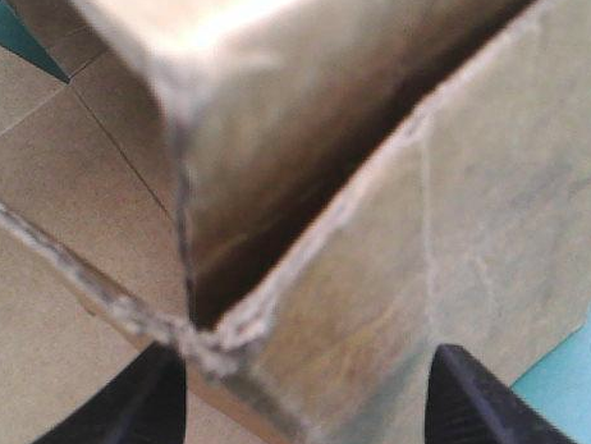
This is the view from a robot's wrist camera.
### Compute the depth of the point at (145, 438) in camera coordinates. (Unit: mm)
about 95 mm

### Compute the depth of the point at (86, 205) in camera coordinates. (Unit: mm)
about 302 mm

### Compute the depth of the point at (104, 425) in camera coordinates. (Unit: mm)
about 87 mm

### Compute the depth of the point at (141, 408) in camera coordinates. (Unit: mm)
about 92 mm

